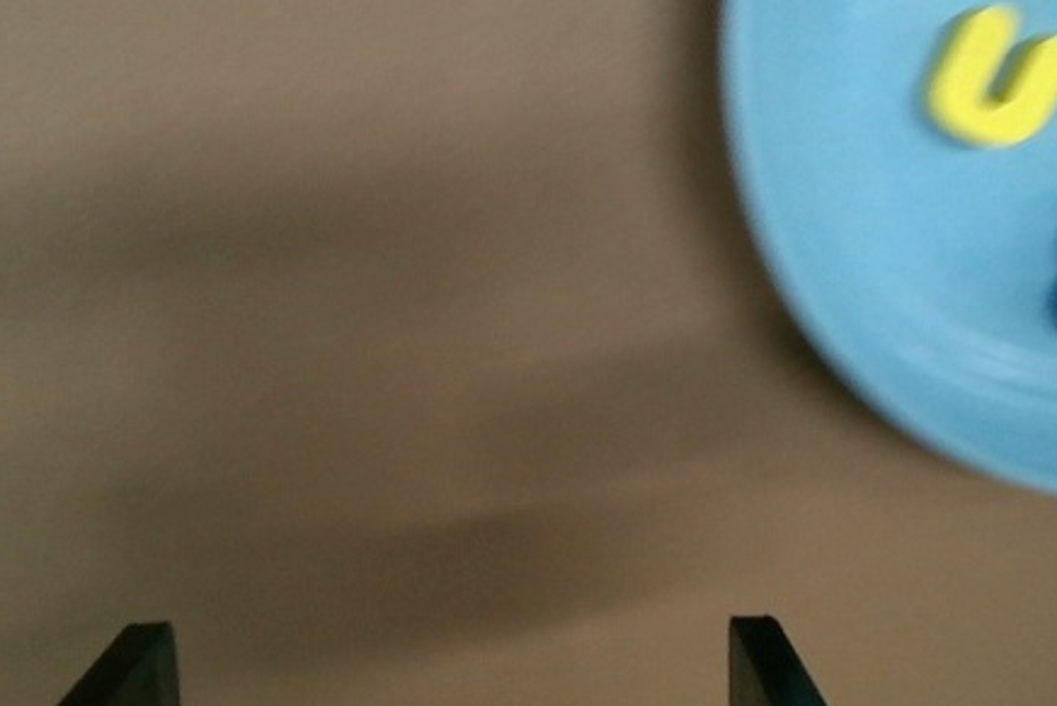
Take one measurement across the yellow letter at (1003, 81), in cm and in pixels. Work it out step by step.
Real span ≈ 2.5 cm
Endpoints: (939, 53), (1056, 105)
Span in the image = √((1056 - 939)² + (105 - 53)²) = 128 px
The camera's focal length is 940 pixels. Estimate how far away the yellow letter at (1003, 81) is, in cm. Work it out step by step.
Distance from the camera = focal length × real span / span in the image = 940 × 2.5 / 128 = 18.4 cm
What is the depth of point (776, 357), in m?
0.210
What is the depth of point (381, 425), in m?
0.214
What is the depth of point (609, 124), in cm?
19.5
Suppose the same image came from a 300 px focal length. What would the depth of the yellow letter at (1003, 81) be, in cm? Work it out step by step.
Distance from the camera = focal length × real span / span in the image = 300 × 2.5 / 128 = 5.9 cm
